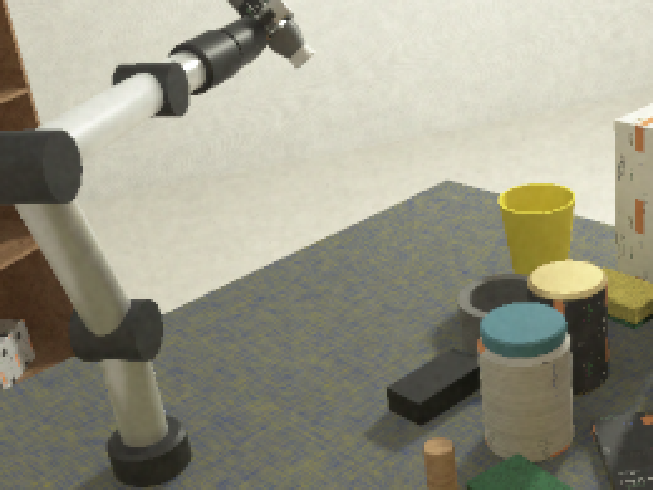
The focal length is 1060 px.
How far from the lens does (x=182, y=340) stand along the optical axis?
1.175 meters

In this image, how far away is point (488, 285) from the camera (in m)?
1.098

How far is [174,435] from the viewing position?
37.16 inches

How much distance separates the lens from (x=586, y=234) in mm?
1276

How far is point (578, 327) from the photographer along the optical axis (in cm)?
93.0

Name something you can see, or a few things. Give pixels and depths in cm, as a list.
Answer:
- cup (538, 232): 113.2 cm
- can (583, 317): 92.6 cm
- block (435, 388): 96.7 cm

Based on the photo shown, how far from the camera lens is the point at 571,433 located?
2.917ft
